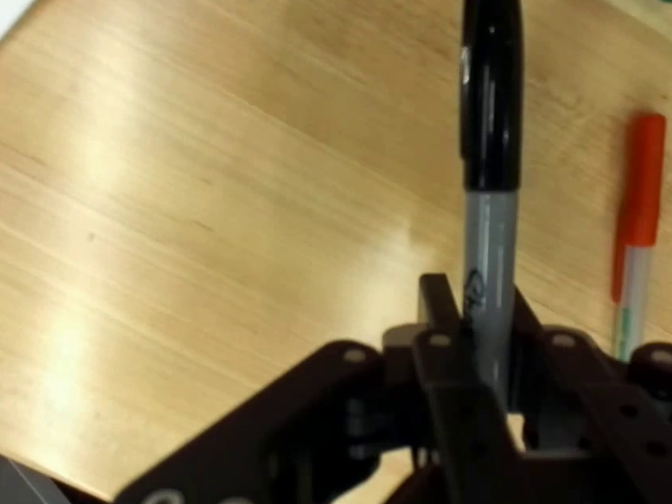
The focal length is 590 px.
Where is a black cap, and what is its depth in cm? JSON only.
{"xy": [492, 9], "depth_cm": 12.8}
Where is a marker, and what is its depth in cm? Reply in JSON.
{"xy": [641, 201], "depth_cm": 18.7}
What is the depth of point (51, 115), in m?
0.20
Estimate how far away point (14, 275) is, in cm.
22.3
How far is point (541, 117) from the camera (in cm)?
18.9
